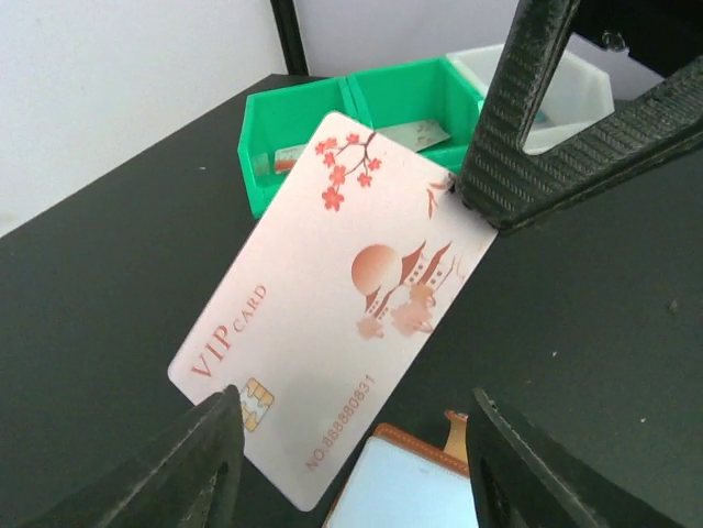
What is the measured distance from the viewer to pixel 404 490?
22.5cm

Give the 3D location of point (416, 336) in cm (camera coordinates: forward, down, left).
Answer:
(9.7, 1.5, -1.5)

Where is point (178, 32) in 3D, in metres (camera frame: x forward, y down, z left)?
(0.646, -0.355, 0.262)

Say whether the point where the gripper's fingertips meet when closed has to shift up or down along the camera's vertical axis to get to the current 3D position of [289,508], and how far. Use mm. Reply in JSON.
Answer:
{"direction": "down", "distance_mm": 104}

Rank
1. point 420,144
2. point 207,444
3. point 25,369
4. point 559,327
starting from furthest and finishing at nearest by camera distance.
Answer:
point 420,144 → point 25,369 → point 559,327 → point 207,444

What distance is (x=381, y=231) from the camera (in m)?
0.102

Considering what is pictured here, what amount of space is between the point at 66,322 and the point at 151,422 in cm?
16.1

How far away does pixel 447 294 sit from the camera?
9.5 cm

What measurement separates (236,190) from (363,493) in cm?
37.8

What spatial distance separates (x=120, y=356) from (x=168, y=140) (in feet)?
1.385

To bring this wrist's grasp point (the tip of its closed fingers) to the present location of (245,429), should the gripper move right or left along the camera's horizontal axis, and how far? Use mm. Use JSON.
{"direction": "left", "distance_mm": 27}

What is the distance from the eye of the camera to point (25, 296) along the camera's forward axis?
1.404 feet

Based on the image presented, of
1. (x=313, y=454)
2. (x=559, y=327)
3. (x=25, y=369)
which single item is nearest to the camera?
(x=313, y=454)

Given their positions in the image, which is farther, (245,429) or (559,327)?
(559,327)

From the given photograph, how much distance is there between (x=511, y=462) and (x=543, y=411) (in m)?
0.218

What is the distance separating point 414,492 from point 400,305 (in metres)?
0.167

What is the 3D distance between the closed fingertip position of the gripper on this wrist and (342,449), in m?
0.010

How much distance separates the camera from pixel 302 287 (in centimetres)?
10.7

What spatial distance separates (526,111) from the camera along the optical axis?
86mm

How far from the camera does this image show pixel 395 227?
10.1 cm

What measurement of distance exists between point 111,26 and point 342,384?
66.1 centimetres

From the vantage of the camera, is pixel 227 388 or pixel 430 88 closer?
pixel 227 388

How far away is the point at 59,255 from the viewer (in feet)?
1.548

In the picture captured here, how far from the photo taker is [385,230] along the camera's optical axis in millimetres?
101

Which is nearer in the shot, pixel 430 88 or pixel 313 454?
pixel 313 454

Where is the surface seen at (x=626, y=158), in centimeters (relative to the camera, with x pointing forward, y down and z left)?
(7.9, -2.0, -5.1)

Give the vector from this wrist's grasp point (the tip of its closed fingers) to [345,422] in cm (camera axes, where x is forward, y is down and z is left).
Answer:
(0.4, 0.3, 0.2)
